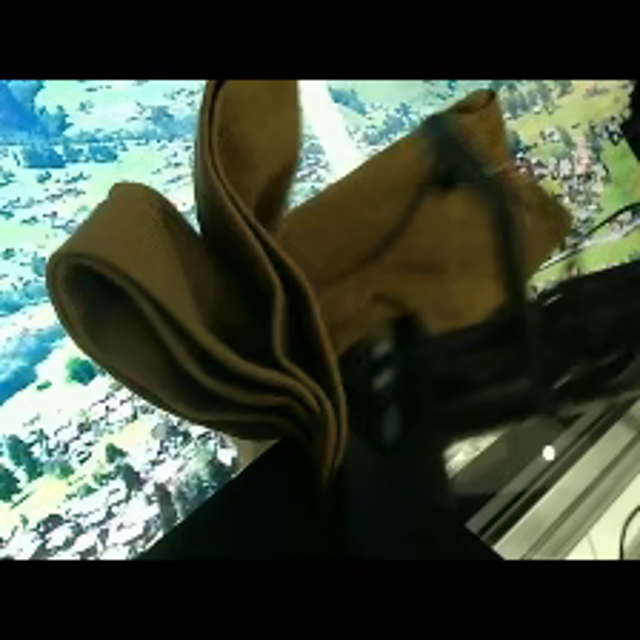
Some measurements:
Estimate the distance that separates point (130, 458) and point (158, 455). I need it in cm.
1.7 centimeters
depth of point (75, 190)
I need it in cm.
42.5 centimeters
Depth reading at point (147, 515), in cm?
40.1 centimeters
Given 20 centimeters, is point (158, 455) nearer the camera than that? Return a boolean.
false
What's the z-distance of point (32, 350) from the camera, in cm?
39.1 centimeters
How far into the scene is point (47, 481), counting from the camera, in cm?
38.0 centimeters
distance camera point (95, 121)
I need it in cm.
44.1 centimeters
